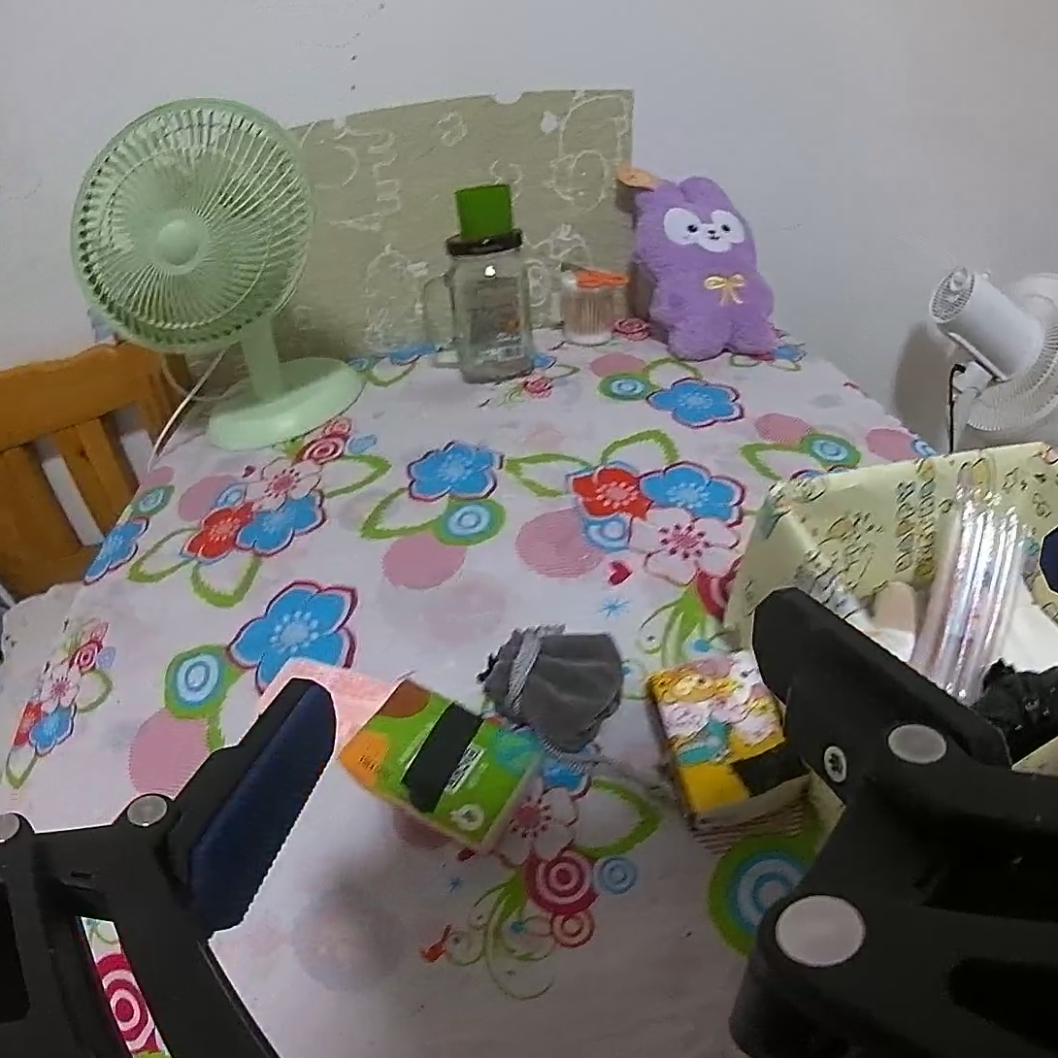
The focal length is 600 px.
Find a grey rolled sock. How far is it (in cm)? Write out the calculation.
Position in the image: (559, 686)
Edges: (505, 641), (613, 714)
Span in pixels = sqrt((613 - 505)**2 + (714 - 641)**2) = 130 px
Actual span ~ 5.6 cm
Distance = focal length * actual span / span in pixels = 600 * 5.6 / 130 = 25.8 cm
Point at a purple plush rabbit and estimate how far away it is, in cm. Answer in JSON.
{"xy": [704, 268], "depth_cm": 56.0}
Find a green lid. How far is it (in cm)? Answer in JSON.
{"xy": [485, 214], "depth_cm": 48.3}
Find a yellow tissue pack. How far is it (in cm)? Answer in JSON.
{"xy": [722, 733], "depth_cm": 23.0}
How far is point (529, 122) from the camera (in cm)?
54.5
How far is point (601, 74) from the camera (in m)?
0.524
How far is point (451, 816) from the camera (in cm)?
20.4
